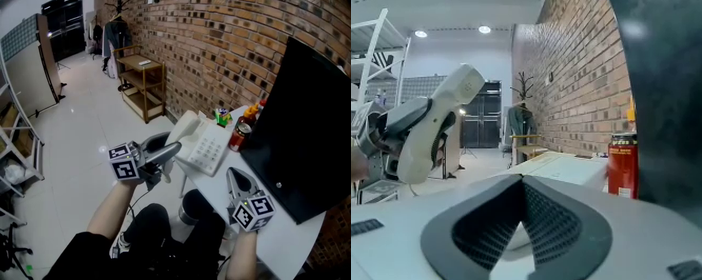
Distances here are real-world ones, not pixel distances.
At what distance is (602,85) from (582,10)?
0.569 metres

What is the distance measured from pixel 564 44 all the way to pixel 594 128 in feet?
2.592

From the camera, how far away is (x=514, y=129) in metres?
2.273

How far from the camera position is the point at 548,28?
1.507 metres

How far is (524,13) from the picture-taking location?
71.49 inches

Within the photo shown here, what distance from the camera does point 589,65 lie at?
86.2 centimetres

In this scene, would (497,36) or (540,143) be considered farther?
(497,36)

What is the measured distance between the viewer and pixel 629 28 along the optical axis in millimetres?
137

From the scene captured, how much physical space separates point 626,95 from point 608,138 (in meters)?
0.253

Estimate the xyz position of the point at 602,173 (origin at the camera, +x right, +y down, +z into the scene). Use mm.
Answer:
(117, 56, 242)

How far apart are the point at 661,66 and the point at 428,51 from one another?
21.096ft

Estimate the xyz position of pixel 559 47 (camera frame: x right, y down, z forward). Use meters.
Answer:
(0.310, -0.840, 1.286)

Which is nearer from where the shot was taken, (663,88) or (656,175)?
(663,88)

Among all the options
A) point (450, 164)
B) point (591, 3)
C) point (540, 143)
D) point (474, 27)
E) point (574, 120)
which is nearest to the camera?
point (591, 3)

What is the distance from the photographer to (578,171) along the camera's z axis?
0.251m

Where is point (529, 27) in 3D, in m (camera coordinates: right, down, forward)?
(0.060, -2.088, 2.463)

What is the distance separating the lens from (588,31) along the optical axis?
0.796m

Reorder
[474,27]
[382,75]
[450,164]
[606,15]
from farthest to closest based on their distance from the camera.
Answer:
[474,27], [450,164], [382,75], [606,15]

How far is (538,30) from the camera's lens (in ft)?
6.351

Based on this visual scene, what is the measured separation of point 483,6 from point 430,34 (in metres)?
4.464

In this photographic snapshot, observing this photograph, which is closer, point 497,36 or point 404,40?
point 404,40

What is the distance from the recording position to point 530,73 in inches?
104.18

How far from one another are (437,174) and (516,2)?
9.805 ft
